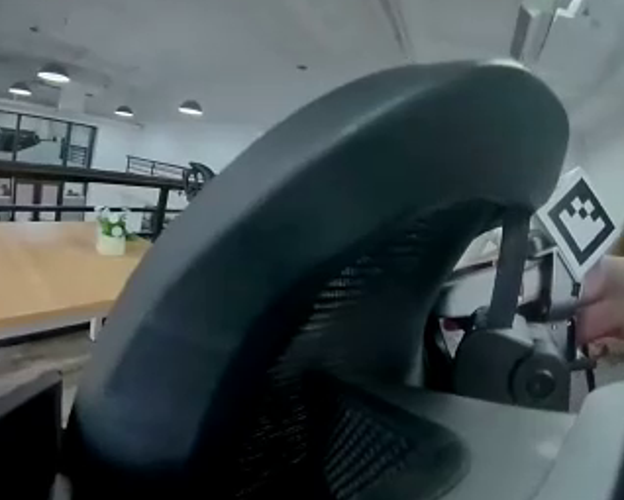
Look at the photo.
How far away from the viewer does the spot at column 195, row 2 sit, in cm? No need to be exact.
314 centimeters from the camera.
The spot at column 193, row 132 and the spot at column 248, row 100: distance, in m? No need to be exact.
Around 1.38 meters, point to point.
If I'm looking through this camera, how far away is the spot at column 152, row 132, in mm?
Roughly 5660 millimeters.
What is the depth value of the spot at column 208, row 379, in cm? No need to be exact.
Its depth is about 6 centimeters.
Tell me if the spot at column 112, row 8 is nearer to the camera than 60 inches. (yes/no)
No
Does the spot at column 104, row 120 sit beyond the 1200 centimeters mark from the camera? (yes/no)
No
